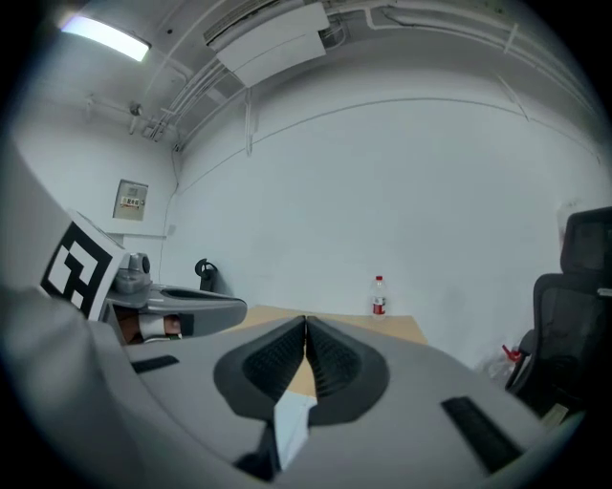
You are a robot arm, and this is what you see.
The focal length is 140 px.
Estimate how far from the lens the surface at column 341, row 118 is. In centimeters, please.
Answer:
Approximately 78.4 cm.
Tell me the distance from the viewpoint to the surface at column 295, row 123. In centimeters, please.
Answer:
The depth is 92.0 cm.
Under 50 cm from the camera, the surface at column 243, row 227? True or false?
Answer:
False
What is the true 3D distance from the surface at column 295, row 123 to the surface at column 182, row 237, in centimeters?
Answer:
I'd say 178.4 cm.
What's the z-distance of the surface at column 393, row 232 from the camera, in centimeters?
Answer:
Somewhere near 67.5 cm.
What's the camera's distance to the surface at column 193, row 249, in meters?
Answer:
I'd say 1.331 m.
